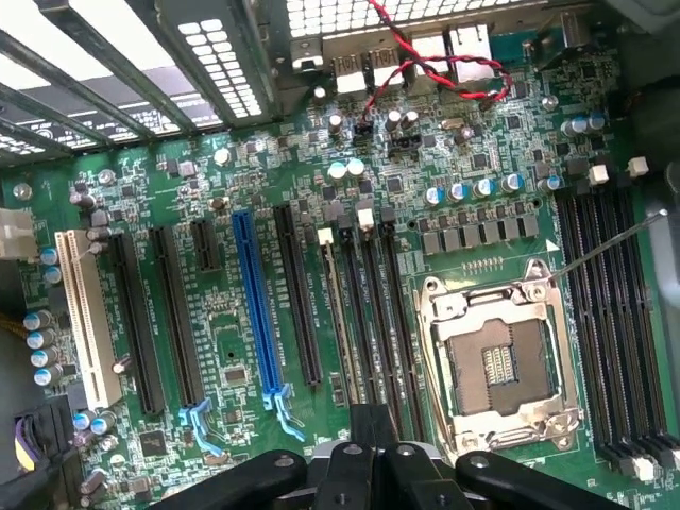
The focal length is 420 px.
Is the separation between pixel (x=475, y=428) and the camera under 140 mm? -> No
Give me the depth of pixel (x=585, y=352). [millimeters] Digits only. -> 215
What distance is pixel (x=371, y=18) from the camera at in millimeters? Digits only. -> 170
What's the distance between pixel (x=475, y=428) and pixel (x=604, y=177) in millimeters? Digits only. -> 140
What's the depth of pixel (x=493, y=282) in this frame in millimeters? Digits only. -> 217
